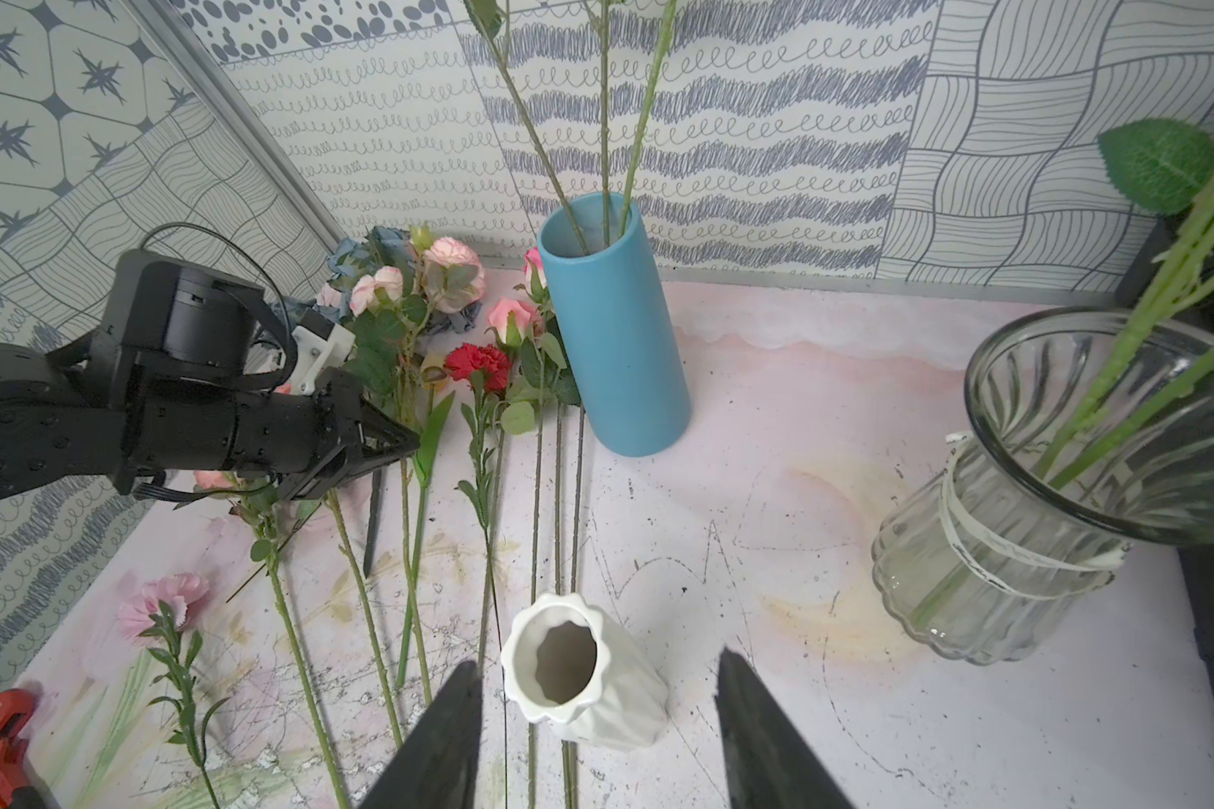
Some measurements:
1. If a person carried the white vase at pixel (553, 682) to the salmon-pink rose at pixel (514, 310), would they be moving it farther from the camera or closer to the camera?
A) farther
B) closer
A)
2. If the gripper picked up the pink flower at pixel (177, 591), would it bring it closer to the camera or farther from the camera to place it at the white vase at pixel (553, 682)?
A) closer
B) farther
A)
3. relative to the camera, is the salmon-pink rose farther or closer than the blue vase at pixel (607, 289)?
A) closer
B) farther
B)
4. relative to the pink flower, is the blue vase at pixel (607, 289) left or right in the picture?
A) left
B) right
B)
5. What depth direction, closer to the camera or farther from it, takes the red carnation to the blue vase at pixel (607, 289)?
A) farther
B) closer
B)
